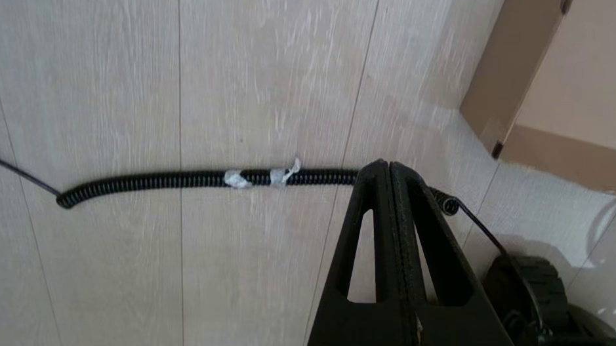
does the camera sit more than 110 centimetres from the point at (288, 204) no
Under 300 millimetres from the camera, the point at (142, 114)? no
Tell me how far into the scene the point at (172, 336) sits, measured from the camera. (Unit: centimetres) 73.4 centimetres
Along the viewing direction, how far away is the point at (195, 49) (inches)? 19.5 inches
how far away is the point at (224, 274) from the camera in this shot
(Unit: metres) 0.656 metres
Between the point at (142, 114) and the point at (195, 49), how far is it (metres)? 0.108 metres
